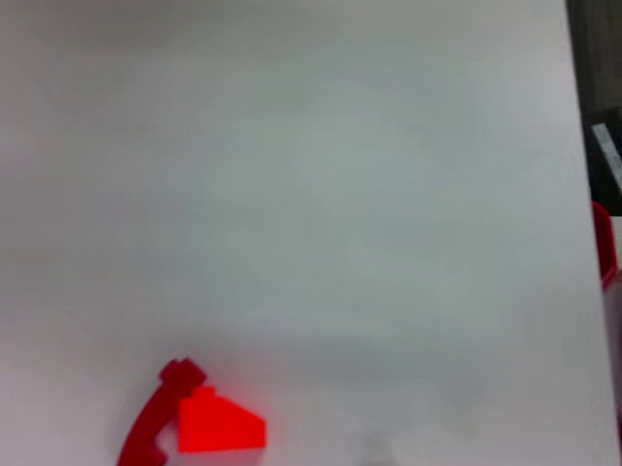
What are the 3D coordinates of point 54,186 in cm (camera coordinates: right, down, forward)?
(-10.7, -2.1, 25.5)

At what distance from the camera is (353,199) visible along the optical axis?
25.8 cm

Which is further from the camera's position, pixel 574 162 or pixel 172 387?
pixel 574 162

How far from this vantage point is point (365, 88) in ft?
0.905

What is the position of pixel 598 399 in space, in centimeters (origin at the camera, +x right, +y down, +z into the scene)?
(11.6, 6.5, 23.7)

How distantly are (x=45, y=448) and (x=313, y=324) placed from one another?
0.110m

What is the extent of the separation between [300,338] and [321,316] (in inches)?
0.49

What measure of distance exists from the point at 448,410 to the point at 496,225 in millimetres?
81

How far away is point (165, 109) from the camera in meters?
0.268

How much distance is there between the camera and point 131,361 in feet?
0.765

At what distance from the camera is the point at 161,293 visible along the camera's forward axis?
24.2 centimetres

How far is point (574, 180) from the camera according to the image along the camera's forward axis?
0.871ft

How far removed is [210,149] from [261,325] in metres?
0.082

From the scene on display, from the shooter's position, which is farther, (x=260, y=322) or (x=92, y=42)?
(x=92, y=42)

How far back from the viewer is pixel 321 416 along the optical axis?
230 mm

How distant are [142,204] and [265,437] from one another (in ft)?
0.360

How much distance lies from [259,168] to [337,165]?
0.035m

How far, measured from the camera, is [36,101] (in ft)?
0.877

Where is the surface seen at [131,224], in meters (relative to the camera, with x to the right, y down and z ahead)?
(-0.073, -0.005, 0.251)

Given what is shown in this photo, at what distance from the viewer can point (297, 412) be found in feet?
0.754
